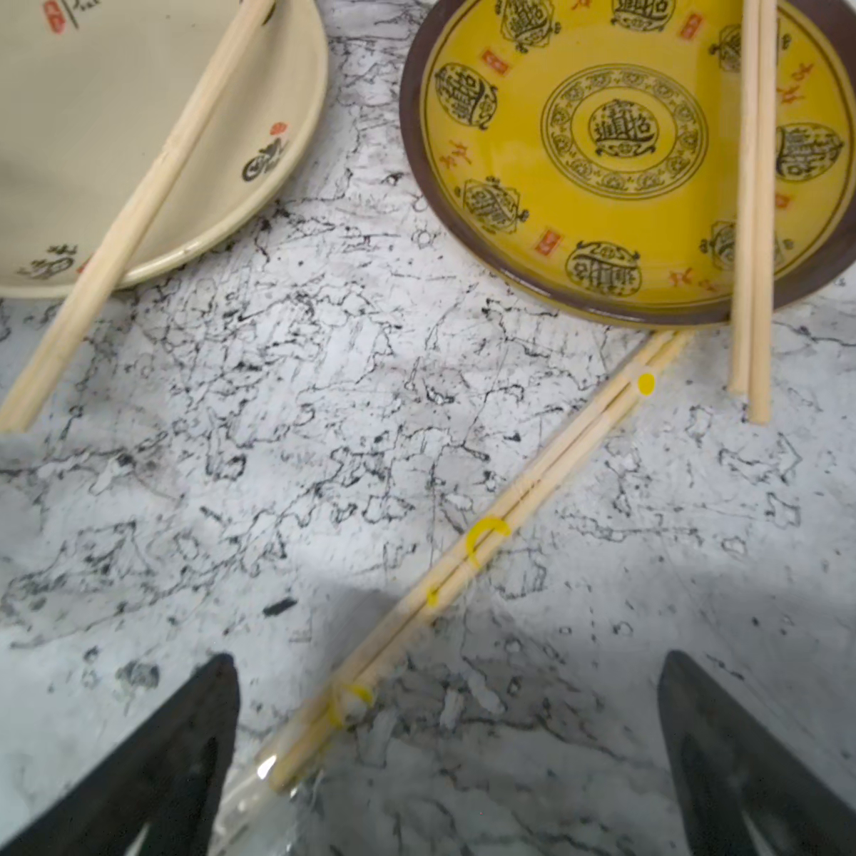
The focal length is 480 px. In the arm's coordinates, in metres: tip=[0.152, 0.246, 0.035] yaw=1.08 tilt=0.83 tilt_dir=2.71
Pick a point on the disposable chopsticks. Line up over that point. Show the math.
Disposable chopsticks: at (471, 548)
Going straight down, the gripper lands at: (459, 672)
Gap right in the picture ≈ 0.003 m
Gap up in the picture ≈ 0.028 m
Picture right, in the arm's axes = (cos(yaw), sin(yaw)) = (cos(1.08), sin(1.08)) = (0.471, 0.882)
Picture up, in the arm's axes = (-sin(yaw), cos(yaw)) = (-0.882, 0.471)
Move = gap right × picture right + gap up × picture up = 0.003 × (0.471, 0.882) + 0.028 × (-0.882, 0.471) = (-0.023, 0.016) m
Target = tip + move = (0.152, 0.246) + (-0.023, 0.016) = (0.129, 0.262) m
Distance to move = √((-0.023)² + 0.016²) = 0.028 m
Lined up before the move (within 0.02 m)? 0.028 ≥ 0.02, so no
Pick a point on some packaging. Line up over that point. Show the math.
Packaging: at (245, 808)
Going straight down, the gripper lands at: (459, 672)
Gap right in the picture ≈ -0.050 m
Gap up in the picture ≈ -0.028 m
Picture right, in the arm's axes = (cos(yaw), sin(yaw)) = (cos(1.08), sin(1.08)) = (0.471, 0.882)
Picture up, in the arm's axes = (-sin(yaw), cos(yaw)) = (-0.882, 0.471)
Move = gap right × picture right + gap up × picture up = -0.050 × (0.471, 0.882) + (-0.028) × (-0.882, 0.471) = (0.001, -0.057) m
Target = tip + move = (0.152, 0.246) + (0.001, -0.057) = (0.153, 0.189) m
Distance to move = √(0.001² + (-0.057)²) = 0.057 m
Lined up before the move (within 0.02 m)? 0.057 ≥ 0.02, so no
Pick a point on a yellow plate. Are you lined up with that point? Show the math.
Yellow plate: at (597, 307)
Going straight down, the gripper lands at: (459, 672)
Gap right in the picture ≈ 0.039 m
Gap up in the picture ≈ 0.087 m
Picture right, in the arm's axes = (cos(yaw), sin(yaw)) = (cos(1.08), sin(1.08)) = (0.471, 0.882)
Picture up, in the arm's axes = (-sin(yaw), cos(yaw)) = (-0.882, 0.471)
Move = gap right × picture right + gap up × picture up = 0.039 × (0.471, 0.882) + 0.087 × (-0.882, 0.471) = (-0.058, 0.075) m
Target = tip + move = (0.152, 0.246) + (-0.058, 0.075) = (0.094, 0.321) m
Distance to move = √((-0.058)² + 0.075²) = 0.095 m
Lined up (within 0.02 m)? 0.095 ≥ 0.02, so no
